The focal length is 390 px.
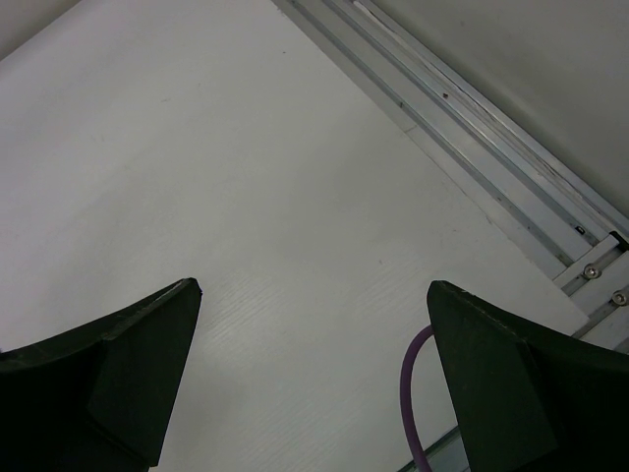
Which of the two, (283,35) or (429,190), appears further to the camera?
(283,35)

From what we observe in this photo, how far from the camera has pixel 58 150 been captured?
46.7 centimetres

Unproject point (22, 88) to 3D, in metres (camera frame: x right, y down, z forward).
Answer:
(-0.387, -0.196, 0.512)

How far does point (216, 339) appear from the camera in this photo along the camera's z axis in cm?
36.1

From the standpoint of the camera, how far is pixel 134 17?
0.508 metres

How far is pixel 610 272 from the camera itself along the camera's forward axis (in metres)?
0.325

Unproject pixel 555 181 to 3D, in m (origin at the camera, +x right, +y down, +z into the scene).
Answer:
(0.230, -0.050, 0.360)

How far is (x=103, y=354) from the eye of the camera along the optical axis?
8.5 cm

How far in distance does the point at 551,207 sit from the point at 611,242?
0.179 ft

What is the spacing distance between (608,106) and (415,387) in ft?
0.931

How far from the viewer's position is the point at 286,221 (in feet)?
1.249

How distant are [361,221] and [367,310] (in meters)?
0.082

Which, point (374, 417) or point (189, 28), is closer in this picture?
point (374, 417)

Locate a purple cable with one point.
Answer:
(407, 392)

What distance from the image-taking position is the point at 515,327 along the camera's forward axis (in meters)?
0.092

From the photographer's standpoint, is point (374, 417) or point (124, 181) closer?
point (374, 417)

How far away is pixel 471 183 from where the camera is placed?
371mm

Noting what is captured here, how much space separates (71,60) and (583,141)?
1.999 ft
